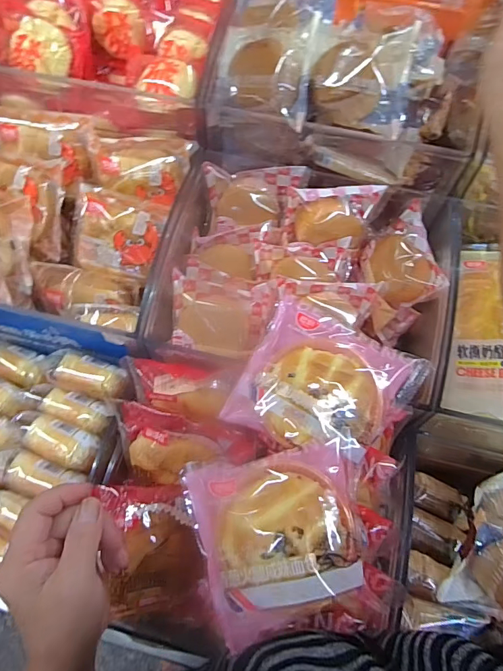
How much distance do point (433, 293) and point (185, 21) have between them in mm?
432

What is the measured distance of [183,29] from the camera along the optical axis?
19.90 inches

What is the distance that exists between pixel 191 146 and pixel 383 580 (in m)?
0.476

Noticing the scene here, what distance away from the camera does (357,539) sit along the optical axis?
33.1 cm

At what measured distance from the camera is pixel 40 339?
50.0 centimetres

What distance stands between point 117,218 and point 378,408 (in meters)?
0.360

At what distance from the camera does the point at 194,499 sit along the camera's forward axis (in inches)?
13.58

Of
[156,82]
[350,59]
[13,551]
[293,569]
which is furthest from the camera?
[156,82]

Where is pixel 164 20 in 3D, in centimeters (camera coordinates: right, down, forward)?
(-10.4, -37.7, 50.9)

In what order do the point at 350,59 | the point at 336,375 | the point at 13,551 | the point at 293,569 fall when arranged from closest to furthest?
1. the point at 13,551
2. the point at 293,569
3. the point at 336,375
4. the point at 350,59

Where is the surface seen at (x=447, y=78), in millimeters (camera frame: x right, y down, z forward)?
(218, -286, 473)

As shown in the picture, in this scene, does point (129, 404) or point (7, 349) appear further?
point (7, 349)

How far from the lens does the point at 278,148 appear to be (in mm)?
507

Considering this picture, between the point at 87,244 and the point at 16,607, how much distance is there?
1.231ft

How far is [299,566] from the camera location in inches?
12.06

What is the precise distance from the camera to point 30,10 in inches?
20.09

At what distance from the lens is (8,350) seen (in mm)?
488

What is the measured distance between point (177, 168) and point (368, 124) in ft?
0.730

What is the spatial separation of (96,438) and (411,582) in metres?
0.374

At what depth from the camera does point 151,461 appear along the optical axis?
426 millimetres

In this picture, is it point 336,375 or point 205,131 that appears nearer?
point 336,375

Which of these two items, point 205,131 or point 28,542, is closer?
point 28,542

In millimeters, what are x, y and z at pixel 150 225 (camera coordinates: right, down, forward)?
(-120, -129, 501)
